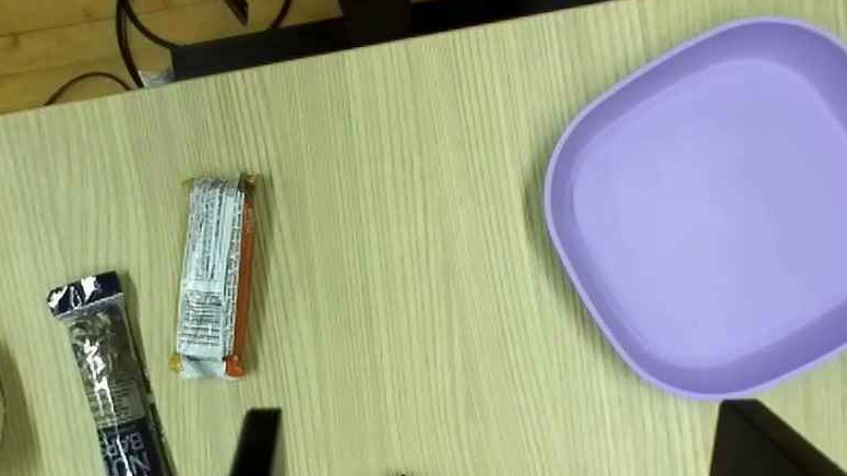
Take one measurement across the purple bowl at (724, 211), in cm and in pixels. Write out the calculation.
Real size ≈ 19.0 cm
Edges: (655, 60), (828, 361)
Size in the image = √((828 - 655)² + (361 - 60)²) = 347 px
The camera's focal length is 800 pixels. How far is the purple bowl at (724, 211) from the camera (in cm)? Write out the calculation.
Distance = focal length × real size / size in the image = 800 × 19.0 / 347 = 43.8 cm
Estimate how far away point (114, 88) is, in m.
1.21
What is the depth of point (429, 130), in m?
0.47
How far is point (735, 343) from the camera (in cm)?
46.2
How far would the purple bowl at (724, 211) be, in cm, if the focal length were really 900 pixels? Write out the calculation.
Distance = focal length × real size / size in the image = 900 × 19.0 / 347 = 49.3 cm
